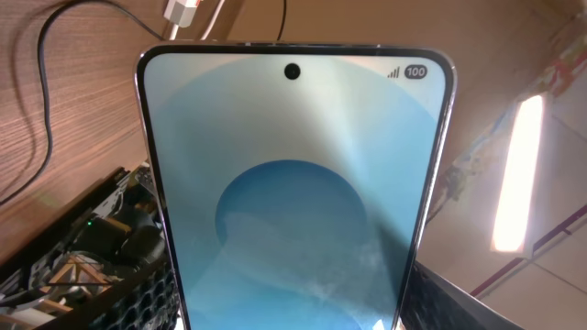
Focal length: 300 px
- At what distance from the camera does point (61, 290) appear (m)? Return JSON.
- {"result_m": 0.432}
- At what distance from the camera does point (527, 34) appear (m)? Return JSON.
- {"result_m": 0.758}
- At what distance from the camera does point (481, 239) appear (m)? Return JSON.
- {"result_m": 2.567}
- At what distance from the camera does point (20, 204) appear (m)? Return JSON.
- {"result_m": 0.340}
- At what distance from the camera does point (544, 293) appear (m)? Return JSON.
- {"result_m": 2.473}
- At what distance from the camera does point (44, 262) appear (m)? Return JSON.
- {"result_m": 0.413}
